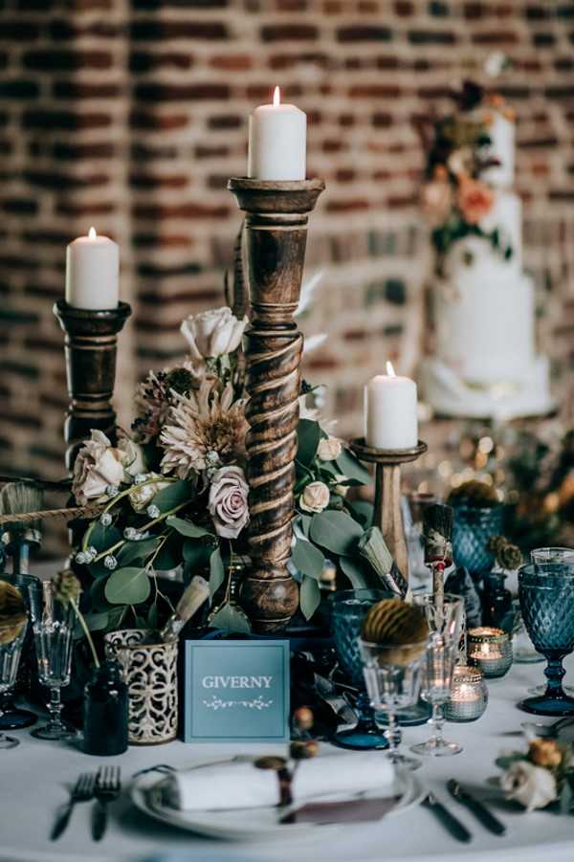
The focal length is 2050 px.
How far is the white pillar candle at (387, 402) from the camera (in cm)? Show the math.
Edge pixels: (388, 361), (390, 452)
True span ≈ 11.3 cm
Span in pixels = √((390 - 388)² + (452 - 361)²) = 91 px
Depth = focal length × true span / span in pixels = 2050 × 11.3 / 91 = 254.6 cm
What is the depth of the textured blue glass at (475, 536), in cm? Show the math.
Edge pixels: (477, 507), (477, 577)
True span ≈ 9.7 cm
Span in pixels = 577 - 507 = 70 px
Depth = focal length × true span / span in pixels = 2050 × 9.7 / 70 = 284.1 cm
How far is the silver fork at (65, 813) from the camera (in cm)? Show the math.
Edge pixels: (96, 775), (49, 836)
True span ≈ 8.1 cm
Span in pixels = √((96 - 49)² + (836 - 775)²) = 77 px
Depth = focal length × true span / span in pixels = 2050 × 8.1 / 77 = 215.6 cm
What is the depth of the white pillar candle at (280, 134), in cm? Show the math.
Edge pixels: (277, 86), (276, 182)
True span ≈ 11.2 cm
Span in pixels = √((277 - 276)² + (182 - 86)²) = 96 px
Depth = focal length × true span / span in pixels = 2050 × 11.2 / 96 = 239.2 cm
